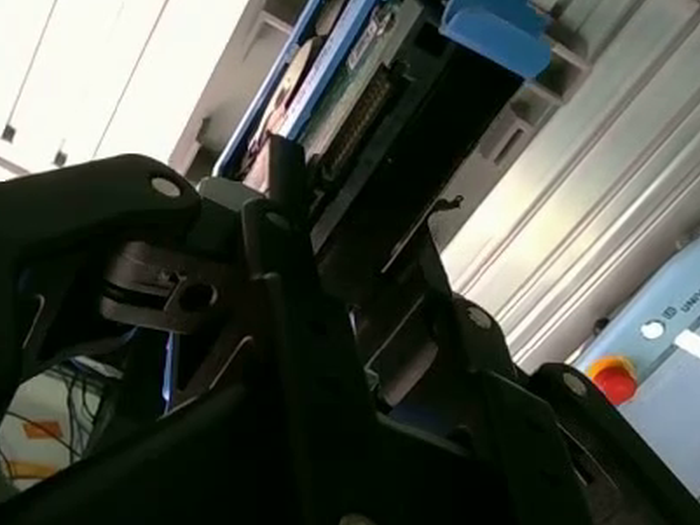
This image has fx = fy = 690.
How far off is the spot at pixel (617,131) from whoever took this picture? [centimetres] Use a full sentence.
The spot at pixel (617,131) appears at a camera distance of 49.6 cm.
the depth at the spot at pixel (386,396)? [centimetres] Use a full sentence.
In this image, the depth of the spot at pixel (386,396) is roughly 12.7 cm.
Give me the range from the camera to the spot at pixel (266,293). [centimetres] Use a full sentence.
The range from the camera to the spot at pixel (266,293) is 9.5 cm.
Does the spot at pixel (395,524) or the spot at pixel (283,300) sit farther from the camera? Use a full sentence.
Of the spot at pixel (395,524) and the spot at pixel (283,300), the more remote from the camera is the spot at pixel (283,300).
